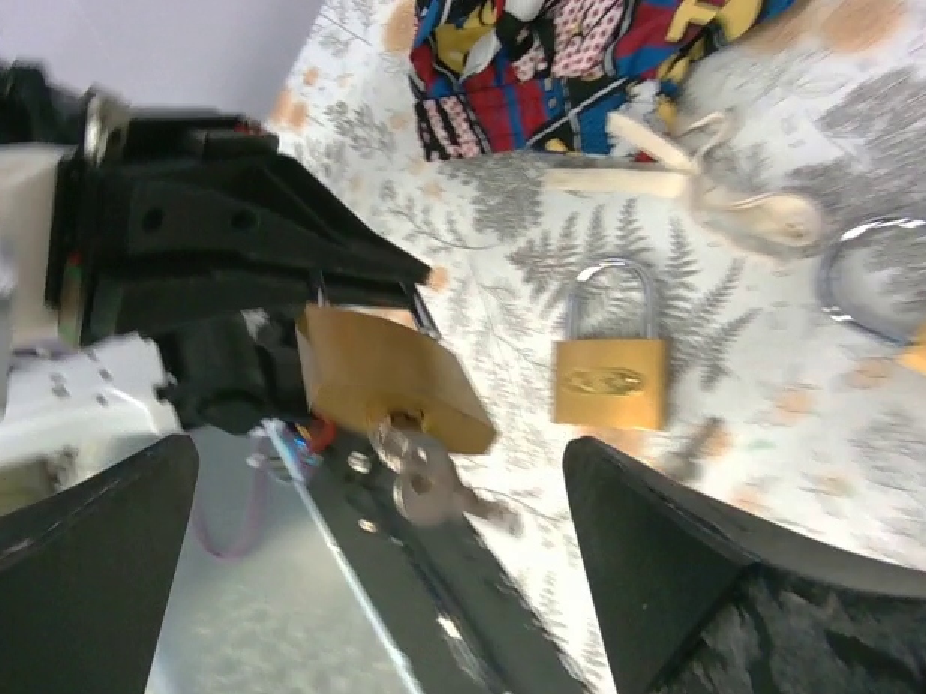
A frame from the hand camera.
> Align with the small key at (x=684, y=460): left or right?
right
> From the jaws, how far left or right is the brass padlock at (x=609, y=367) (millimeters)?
right by 128
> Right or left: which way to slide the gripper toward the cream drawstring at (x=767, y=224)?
right
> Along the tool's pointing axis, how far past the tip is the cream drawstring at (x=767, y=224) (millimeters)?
180
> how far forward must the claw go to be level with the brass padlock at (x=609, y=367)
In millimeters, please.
153
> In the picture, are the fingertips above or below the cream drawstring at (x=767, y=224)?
below
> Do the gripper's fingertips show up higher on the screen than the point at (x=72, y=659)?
yes
